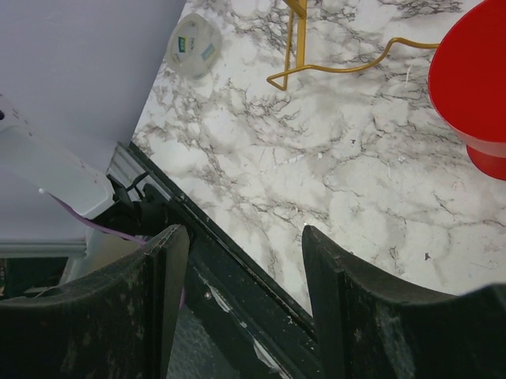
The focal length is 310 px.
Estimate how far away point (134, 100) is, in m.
0.748
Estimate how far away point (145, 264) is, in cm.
9.4
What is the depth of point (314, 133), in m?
0.415
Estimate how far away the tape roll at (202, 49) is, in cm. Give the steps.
Real span ≈ 10.3 cm
Edges: (178, 72), (208, 23)
Span in pixels = √((208 − 178)² + (72 − 23)²) = 57 px
Distance from the camera = focal length × real span / span in pixels = 310 × 10.3 / 57 = 56.0 cm
